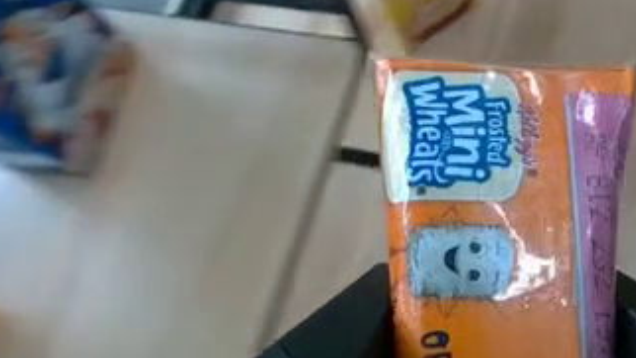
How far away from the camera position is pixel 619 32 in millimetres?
425

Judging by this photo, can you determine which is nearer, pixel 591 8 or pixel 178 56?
pixel 178 56

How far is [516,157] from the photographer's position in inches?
3.39

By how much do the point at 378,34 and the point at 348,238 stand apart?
16.2cm

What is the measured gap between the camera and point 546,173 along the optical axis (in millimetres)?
85

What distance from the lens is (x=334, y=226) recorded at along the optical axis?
0.437 metres

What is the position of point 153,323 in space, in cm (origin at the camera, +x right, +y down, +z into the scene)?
(-6.7, 6.0, 28.3)

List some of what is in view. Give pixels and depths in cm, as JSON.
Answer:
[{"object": "orange-red cereal box", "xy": [502, 268], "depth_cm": 8.1}]

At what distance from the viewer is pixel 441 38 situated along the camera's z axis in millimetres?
469

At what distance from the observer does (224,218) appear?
0.959 feet

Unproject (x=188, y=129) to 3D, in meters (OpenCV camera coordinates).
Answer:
(-0.059, -0.023, 0.317)

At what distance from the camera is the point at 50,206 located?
12.74 inches

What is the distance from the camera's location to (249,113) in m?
0.310

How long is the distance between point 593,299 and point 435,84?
0.038m

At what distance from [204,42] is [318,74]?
66mm

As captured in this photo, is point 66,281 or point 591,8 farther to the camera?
point 591,8

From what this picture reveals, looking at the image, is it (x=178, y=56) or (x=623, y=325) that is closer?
(x=623, y=325)

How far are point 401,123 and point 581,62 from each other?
15.03 inches
